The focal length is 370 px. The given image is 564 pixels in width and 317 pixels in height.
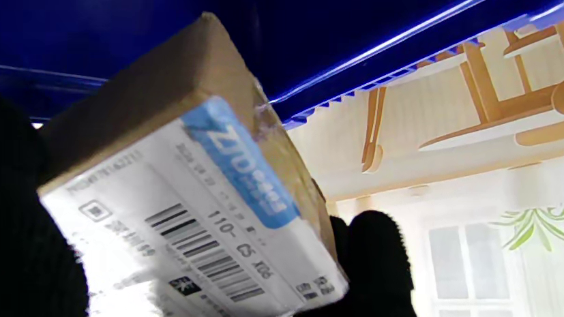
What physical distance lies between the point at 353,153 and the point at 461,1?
0.48 metres

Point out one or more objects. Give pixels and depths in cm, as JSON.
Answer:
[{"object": "package", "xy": [186, 217], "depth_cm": 8.8}]

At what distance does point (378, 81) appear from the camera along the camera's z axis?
213 mm

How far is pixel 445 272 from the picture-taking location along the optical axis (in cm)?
51.2

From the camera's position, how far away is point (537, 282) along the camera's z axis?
18.02 inches

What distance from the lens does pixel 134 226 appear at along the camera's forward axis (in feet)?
0.29

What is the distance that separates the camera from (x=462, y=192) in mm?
536

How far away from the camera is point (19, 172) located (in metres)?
0.07

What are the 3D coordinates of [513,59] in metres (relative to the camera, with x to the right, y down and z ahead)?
(0.301, -0.126, 0.552)

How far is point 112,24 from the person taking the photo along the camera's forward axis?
0.20 metres

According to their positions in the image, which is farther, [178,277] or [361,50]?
[361,50]

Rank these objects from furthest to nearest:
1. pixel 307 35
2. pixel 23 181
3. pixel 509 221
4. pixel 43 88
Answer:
1. pixel 509 221
2. pixel 307 35
3. pixel 43 88
4. pixel 23 181

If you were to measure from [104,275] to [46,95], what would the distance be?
11.9 cm

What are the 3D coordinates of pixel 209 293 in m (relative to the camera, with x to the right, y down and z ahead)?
(-0.021, 0.040, 0.104)

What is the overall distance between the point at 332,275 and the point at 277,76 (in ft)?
0.55

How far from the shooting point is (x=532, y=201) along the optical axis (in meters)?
0.49

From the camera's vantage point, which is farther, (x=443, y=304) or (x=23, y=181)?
(x=443, y=304)

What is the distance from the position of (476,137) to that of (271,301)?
0.52 m
